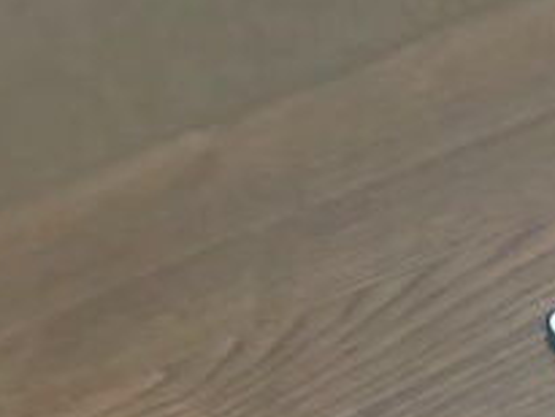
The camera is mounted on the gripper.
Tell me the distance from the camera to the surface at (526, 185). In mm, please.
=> around 421 mm
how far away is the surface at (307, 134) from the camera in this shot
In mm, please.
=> around 559 mm
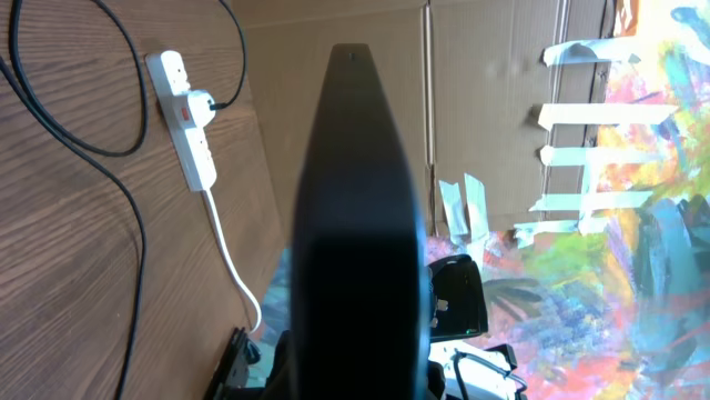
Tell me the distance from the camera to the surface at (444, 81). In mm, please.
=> around 879 mm
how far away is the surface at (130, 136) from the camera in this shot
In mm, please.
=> around 443 mm
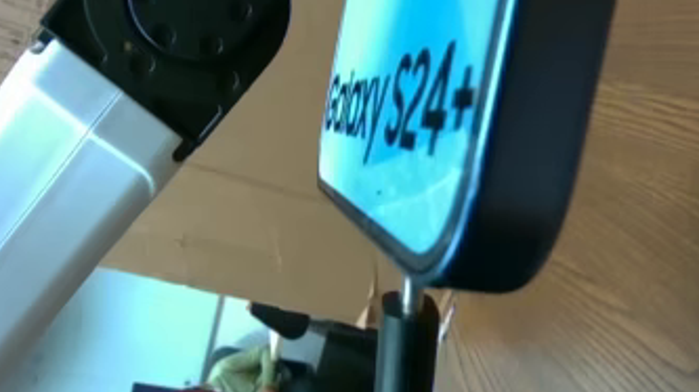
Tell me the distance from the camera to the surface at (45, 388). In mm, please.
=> around 3476 mm
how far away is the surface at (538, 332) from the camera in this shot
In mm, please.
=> around 627 mm
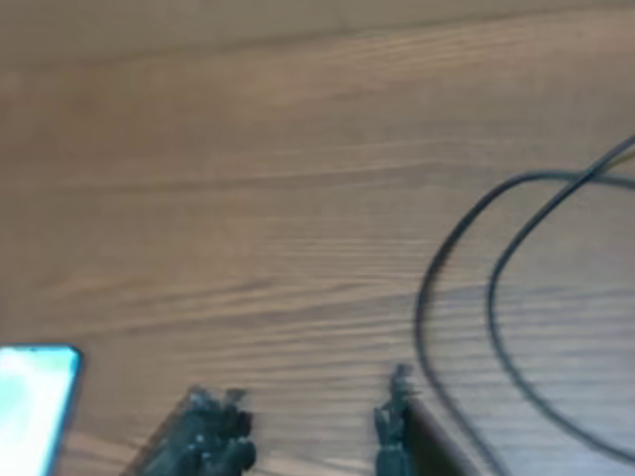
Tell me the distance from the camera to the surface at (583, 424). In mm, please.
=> around 405 mm
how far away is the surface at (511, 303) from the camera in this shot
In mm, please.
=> around 453 mm
